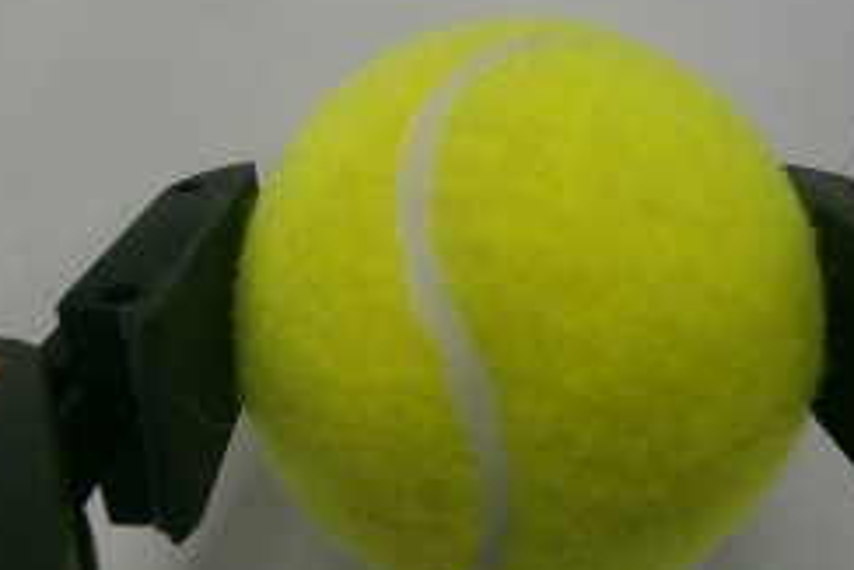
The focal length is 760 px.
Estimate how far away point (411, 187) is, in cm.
7.4
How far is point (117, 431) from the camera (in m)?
0.08
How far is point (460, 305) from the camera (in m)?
0.07
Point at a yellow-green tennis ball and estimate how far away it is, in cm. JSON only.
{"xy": [530, 316], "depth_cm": 7.1}
